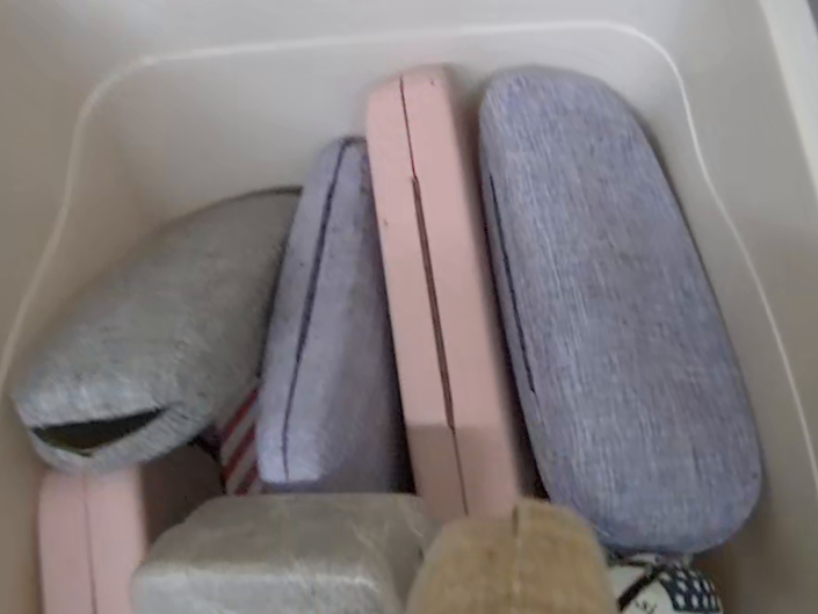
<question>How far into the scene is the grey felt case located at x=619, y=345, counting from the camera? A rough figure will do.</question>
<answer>21 centimetres.</answer>
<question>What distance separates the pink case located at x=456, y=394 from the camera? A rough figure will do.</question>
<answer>22 centimetres.</answer>
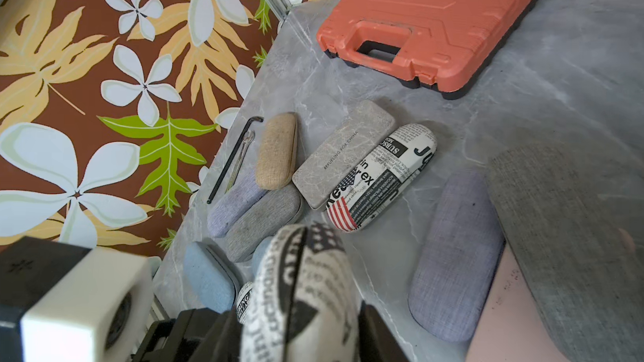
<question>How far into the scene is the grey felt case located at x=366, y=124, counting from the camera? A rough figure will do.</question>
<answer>37 centimetres.</answer>
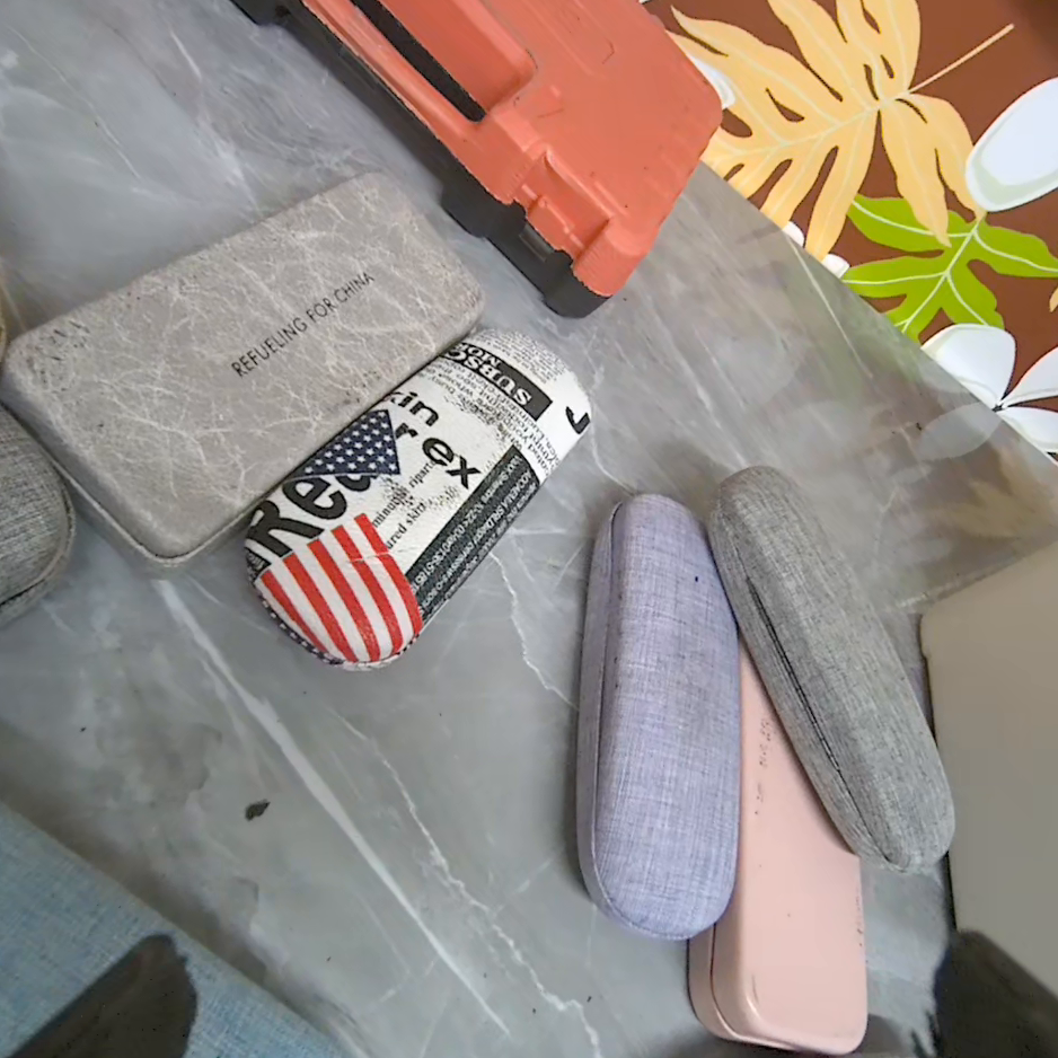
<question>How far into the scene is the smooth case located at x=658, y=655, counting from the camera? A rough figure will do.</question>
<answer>28 centimetres.</answer>
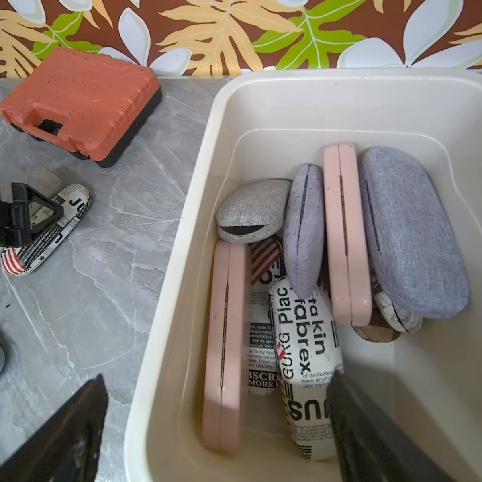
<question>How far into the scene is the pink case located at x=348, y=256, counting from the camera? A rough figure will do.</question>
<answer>22 centimetres.</answer>
